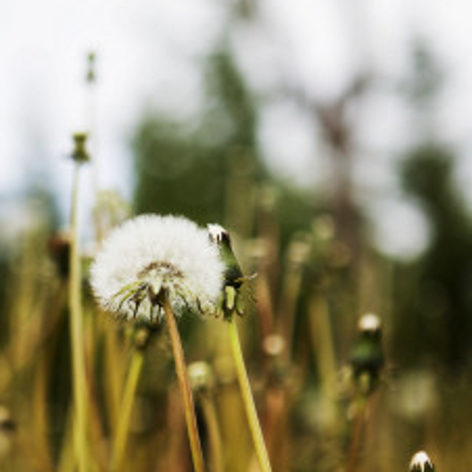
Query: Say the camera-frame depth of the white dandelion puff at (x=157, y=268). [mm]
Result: Roughly 376 mm
